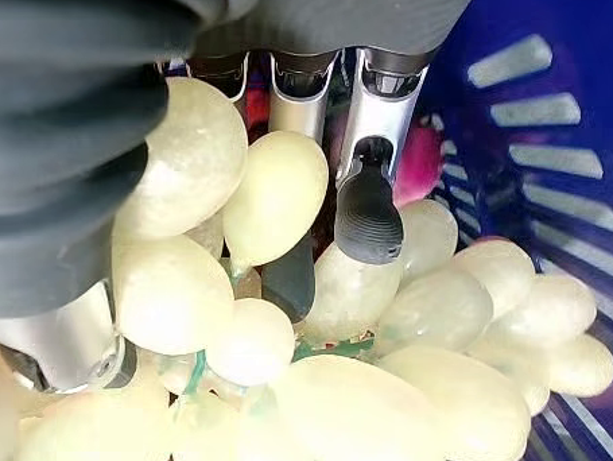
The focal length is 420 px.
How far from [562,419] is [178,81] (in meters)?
0.211

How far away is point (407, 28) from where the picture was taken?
0.305 ft

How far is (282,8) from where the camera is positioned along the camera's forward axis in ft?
0.266

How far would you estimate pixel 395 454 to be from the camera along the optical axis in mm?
85

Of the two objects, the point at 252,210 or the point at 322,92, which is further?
the point at 322,92

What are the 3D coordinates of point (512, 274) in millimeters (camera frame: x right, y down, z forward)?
(62, 14, 137)

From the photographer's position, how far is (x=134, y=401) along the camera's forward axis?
9.7 cm

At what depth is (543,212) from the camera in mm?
184

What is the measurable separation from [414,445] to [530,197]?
5.28 inches

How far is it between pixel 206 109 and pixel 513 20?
10.5 centimetres

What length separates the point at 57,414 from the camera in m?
0.090

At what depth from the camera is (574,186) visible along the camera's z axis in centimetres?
16.1

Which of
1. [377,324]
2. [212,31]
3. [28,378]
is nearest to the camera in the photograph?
[28,378]

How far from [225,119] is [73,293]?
41 millimetres

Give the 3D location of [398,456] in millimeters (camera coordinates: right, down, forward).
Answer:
(19, 46, 85)

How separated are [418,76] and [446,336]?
6.6 cm

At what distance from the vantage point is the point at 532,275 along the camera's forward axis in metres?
0.140

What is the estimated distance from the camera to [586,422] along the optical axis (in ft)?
0.600

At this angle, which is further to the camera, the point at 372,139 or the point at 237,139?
the point at 372,139

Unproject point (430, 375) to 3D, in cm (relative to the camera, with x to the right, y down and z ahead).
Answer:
(3.0, 3.5, 10.3)

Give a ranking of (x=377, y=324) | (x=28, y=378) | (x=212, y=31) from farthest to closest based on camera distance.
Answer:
(x=377, y=324), (x=212, y=31), (x=28, y=378)

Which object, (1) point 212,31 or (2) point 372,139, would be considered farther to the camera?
(2) point 372,139
